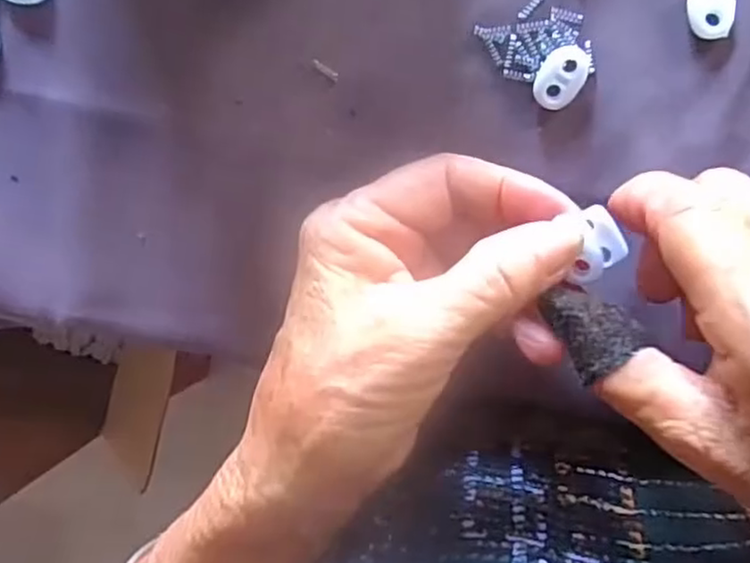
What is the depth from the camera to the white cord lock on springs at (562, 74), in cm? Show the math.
Opposite edges: (580, 47), (541, 107)
Real span parallel to the image plane ≈ 2.5 cm
Span in the image = √((580 − 541)² + (107 − 47)²) = 72 px
Focal length ≈ 690 px
Distance = focal length × real span ÷ span in the image = 690 × 2.5 ÷ 72 = 24.0 cm
